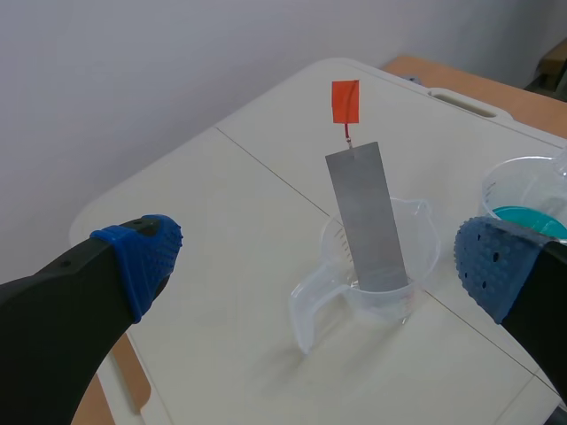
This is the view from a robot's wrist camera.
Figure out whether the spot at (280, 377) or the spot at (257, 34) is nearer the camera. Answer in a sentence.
The spot at (280, 377) is nearer.
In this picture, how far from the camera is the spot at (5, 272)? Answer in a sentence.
It's roughly 62.1 cm from the lens.
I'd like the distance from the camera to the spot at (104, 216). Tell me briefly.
49.1 cm or so.
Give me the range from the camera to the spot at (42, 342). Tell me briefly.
Somewhere near 6.5 cm.
